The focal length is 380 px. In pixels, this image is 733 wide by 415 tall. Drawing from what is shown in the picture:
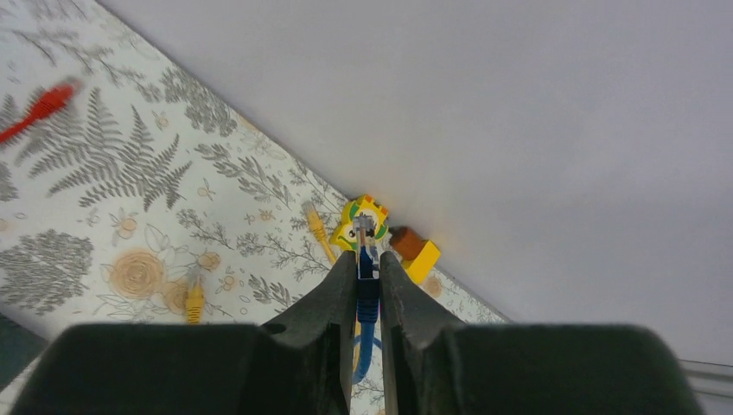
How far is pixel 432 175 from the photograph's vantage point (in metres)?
0.344

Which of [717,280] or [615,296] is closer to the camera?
[717,280]

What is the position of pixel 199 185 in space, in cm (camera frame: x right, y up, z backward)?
(-16.3, 2.5, -35.4)

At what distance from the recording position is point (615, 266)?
1.087 feet

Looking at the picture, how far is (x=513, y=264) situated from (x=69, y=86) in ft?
1.490

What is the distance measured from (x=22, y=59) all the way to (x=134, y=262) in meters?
0.186

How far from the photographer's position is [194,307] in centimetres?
32.5

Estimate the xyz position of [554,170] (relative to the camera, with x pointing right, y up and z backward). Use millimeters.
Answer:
(133, 30, -269)

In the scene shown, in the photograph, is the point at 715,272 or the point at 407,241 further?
the point at 407,241

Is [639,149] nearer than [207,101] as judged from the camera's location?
Yes

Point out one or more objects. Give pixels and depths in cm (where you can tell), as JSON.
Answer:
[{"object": "blue lead", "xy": [363, 345]}, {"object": "back wall", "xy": [519, 104], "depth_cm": 23.3}, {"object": "yellow block", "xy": [363, 214]}, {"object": "blue plug", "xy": [367, 290], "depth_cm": 13.5}]

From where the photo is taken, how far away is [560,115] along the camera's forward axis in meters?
0.227

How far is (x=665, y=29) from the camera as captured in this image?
0.542ft

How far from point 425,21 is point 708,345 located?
1.393ft

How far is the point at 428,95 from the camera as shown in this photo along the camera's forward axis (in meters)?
0.262

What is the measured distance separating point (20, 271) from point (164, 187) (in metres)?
0.118

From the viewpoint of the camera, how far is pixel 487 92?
23.7cm

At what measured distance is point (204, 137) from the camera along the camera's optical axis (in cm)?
36.5
